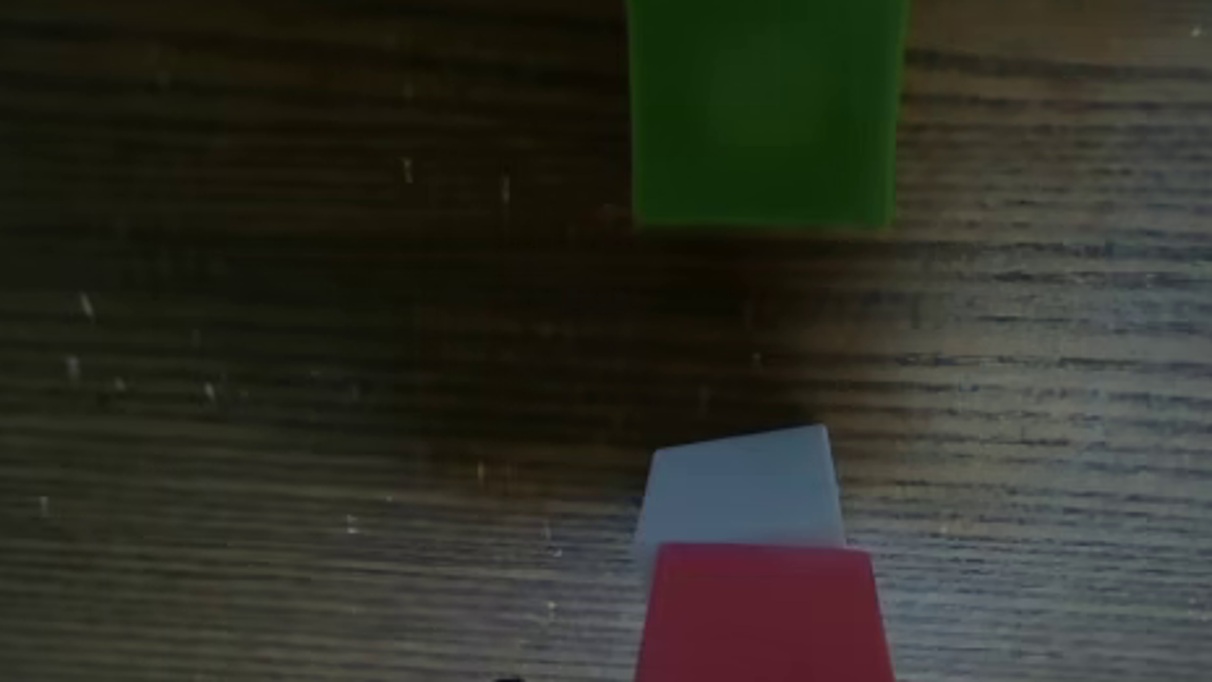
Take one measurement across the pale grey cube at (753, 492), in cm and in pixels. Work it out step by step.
Real span ≈ 2.6 cm
Opposite edges: (643, 506), (838, 483)
Apparent span = sqrt((838 - 643)^2 + (506 - 483)^2) = 196 px
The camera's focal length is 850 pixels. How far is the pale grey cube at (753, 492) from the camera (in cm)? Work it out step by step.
Depth = focal length * real span / apparent span = 850 * 2.6 / 196 = 11.3 cm
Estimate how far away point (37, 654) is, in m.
0.149
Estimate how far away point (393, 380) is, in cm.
12.3
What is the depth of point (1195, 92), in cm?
10.1
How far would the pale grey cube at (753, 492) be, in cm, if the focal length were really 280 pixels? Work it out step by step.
Depth = focal length * real span / apparent span = 280 * 2.6 / 196 = 3.7 cm
